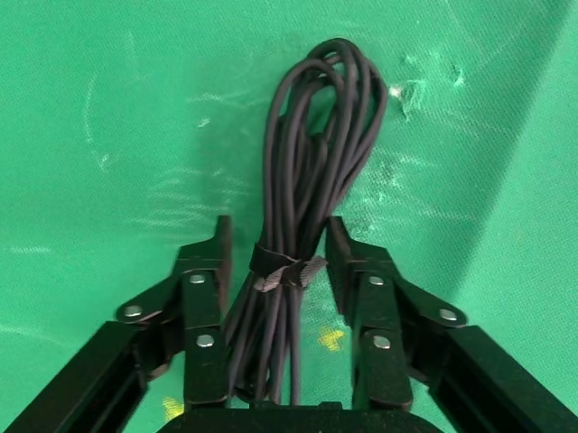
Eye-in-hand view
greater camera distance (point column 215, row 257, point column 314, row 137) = point column 314, row 137
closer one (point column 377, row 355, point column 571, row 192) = point column 377, row 355
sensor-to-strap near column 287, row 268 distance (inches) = 6.7
